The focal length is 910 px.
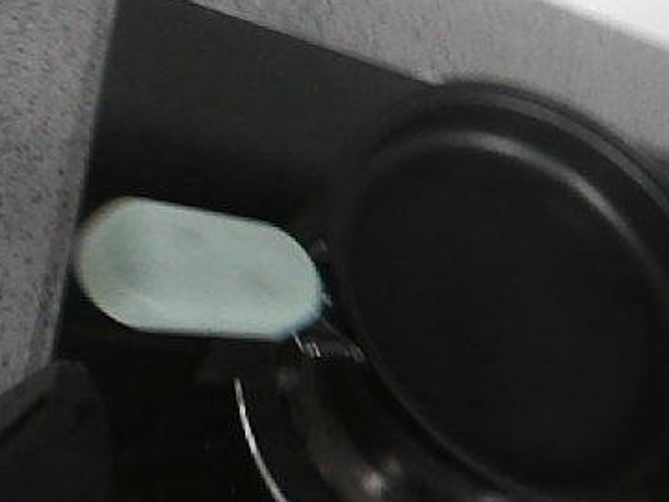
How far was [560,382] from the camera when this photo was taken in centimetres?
30.6

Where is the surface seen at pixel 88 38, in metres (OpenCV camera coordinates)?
(-0.101, -0.088, 0.386)

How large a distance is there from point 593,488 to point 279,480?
4.05 inches

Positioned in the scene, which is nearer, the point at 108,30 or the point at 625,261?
the point at 625,261

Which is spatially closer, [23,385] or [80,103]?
[23,385]

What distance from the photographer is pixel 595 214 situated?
0.362 metres

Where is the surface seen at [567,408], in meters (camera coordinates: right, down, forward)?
(0.078, 0.053, 0.302)

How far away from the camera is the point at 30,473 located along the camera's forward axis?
0.091 m

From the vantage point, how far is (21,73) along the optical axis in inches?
14.33

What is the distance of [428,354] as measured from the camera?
28.6 cm

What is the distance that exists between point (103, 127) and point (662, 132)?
34.2cm

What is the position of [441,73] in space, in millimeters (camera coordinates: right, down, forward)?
(56, -93, 470)

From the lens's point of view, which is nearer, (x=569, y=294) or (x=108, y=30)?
(x=569, y=294)

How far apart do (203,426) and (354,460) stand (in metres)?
0.053

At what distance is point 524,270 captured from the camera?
32.9 cm

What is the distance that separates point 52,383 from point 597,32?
526 mm

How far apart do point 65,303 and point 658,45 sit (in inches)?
16.83

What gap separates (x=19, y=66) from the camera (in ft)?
1.199

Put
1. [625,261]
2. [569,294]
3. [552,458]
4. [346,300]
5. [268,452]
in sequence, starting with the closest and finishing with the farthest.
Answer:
[346,300] → [552,458] → [268,452] → [569,294] → [625,261]

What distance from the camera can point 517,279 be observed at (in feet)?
1.064

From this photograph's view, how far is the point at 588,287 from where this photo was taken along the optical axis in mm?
339

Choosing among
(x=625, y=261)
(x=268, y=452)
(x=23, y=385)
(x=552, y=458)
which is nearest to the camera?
(x=23, y=385)

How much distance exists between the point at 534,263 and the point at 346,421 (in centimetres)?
8.9
